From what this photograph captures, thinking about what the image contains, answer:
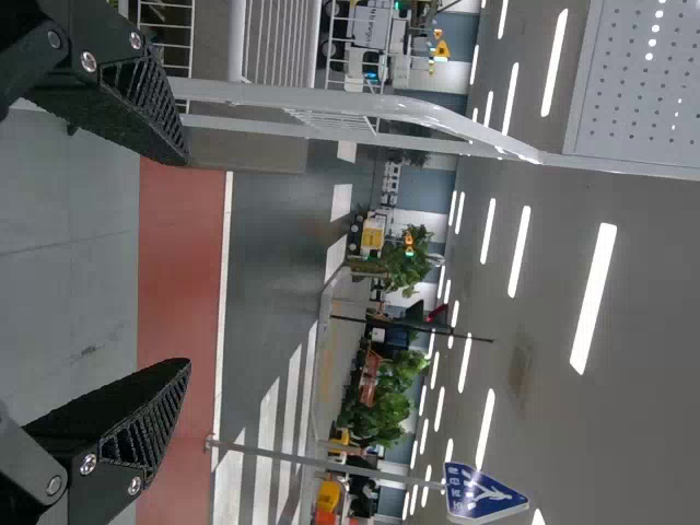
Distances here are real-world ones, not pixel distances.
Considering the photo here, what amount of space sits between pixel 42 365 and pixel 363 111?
155.4 centimetres

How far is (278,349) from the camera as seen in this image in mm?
4348

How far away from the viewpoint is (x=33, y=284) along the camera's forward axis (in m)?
1.316

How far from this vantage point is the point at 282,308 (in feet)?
14.118

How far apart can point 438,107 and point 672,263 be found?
2.950 meters

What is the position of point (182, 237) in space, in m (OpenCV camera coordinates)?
(-0.874, -0.112, 2.176)

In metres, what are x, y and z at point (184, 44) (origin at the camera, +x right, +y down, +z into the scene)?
(-0.240, -0.304, 0.601)

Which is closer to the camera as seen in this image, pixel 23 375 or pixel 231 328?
pixel 23 375

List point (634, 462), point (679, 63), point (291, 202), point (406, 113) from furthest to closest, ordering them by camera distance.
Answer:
point (291, 202), point (634, 462), point (679, 63), point (406, 113)

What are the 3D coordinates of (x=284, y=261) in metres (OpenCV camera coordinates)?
(-0.678, 0.020, 4.187)

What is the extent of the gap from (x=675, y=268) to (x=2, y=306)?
324.1 centimetres

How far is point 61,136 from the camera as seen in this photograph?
4.403ft

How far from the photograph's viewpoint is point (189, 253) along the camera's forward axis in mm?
2277

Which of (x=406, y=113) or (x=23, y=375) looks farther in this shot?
(x=23, y=375)

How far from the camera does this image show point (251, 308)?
11.057ft

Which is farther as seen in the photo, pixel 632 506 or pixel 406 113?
pixel 632 506

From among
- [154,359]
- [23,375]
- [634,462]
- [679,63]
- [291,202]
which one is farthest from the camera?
[291,202]

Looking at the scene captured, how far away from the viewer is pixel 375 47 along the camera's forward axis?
4.168 metres

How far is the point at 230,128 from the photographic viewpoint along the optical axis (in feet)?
1.950

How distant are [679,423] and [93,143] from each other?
10.338 feet

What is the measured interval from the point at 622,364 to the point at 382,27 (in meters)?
3.558

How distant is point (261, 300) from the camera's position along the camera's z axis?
3.628 m

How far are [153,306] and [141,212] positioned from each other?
0.460 metres
